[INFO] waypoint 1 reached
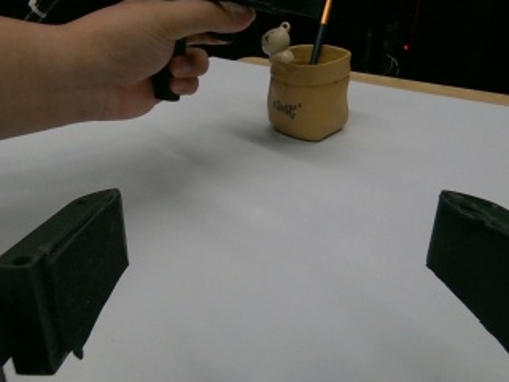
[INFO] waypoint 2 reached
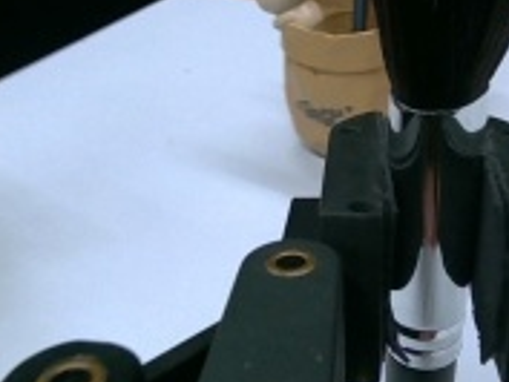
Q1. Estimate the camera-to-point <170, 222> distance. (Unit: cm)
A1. 32.4 centimeters

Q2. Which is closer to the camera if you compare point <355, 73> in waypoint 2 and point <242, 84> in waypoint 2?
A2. Point <355, 73> in waypoint 2

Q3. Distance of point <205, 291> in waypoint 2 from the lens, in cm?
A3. 27.6 centimeters

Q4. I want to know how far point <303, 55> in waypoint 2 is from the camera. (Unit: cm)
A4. 29.1 centimeters

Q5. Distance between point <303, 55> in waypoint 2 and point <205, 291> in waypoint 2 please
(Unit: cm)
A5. 11.5 centimeters

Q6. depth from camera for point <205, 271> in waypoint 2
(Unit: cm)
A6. 28.8 centimeters

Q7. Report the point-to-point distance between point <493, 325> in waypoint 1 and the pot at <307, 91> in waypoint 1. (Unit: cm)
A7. 27.4 centimeters

